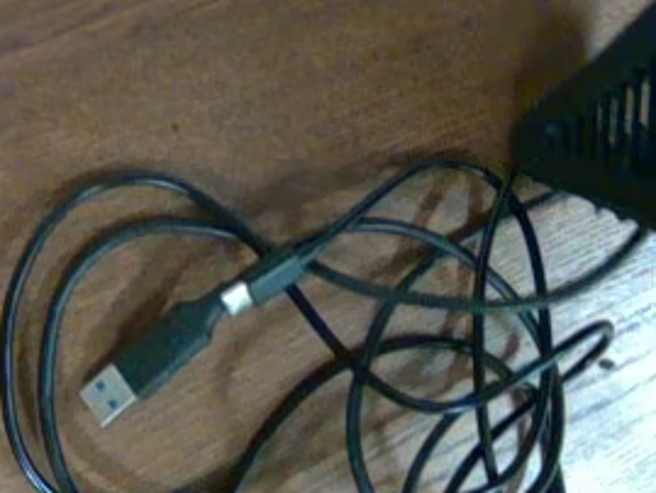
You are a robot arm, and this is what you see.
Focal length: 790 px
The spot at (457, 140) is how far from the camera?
24.5 centimetres
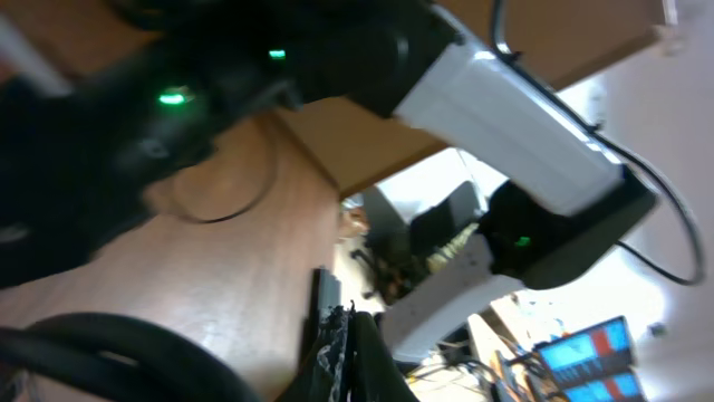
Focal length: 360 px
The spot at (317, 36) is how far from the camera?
16.4 centimetres
